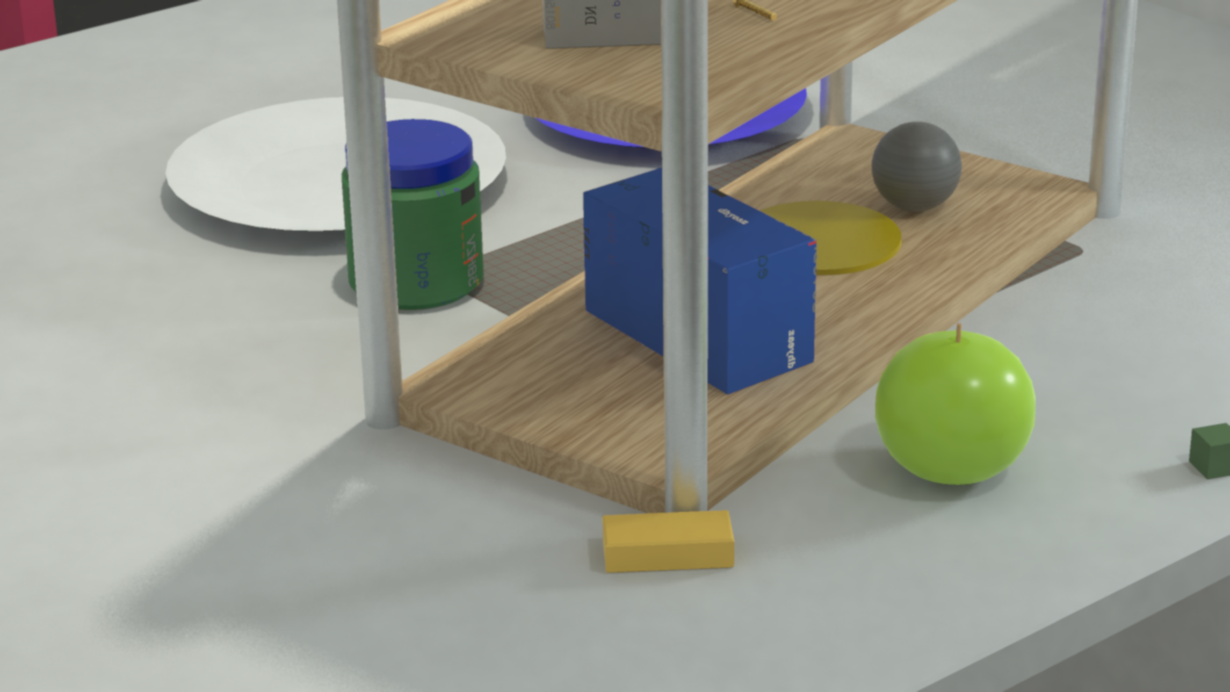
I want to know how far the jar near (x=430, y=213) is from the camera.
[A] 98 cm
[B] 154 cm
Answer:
[B] 154 cm
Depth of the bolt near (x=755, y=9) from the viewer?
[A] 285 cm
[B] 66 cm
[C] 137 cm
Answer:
[C] 137 cm
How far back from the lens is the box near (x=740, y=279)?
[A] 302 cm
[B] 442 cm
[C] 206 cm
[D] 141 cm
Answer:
[D] 141 cm
